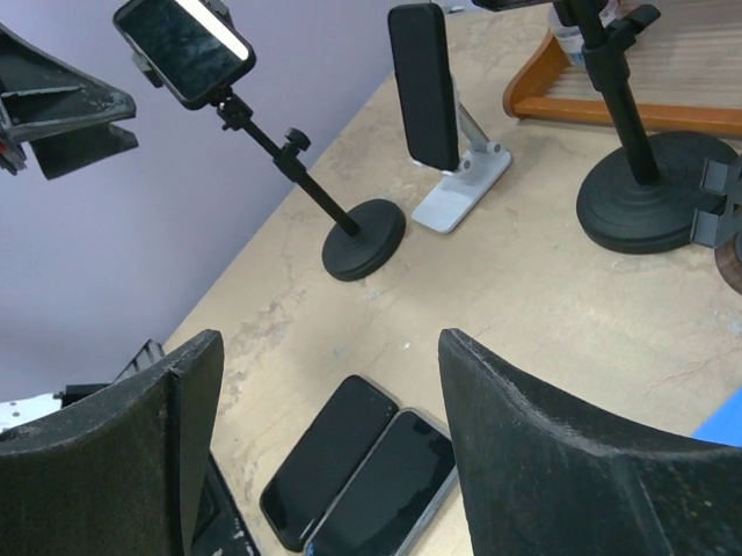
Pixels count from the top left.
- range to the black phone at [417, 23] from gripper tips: 38.3 cm.
